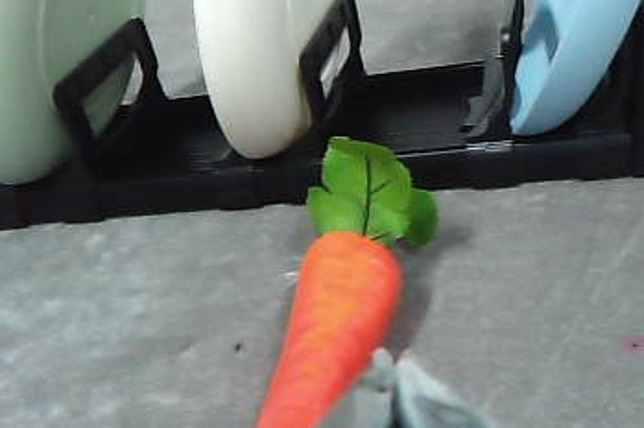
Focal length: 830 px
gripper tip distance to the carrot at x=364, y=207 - 21.1 centimeters
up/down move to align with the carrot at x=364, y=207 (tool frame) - 4.7 centimeters down
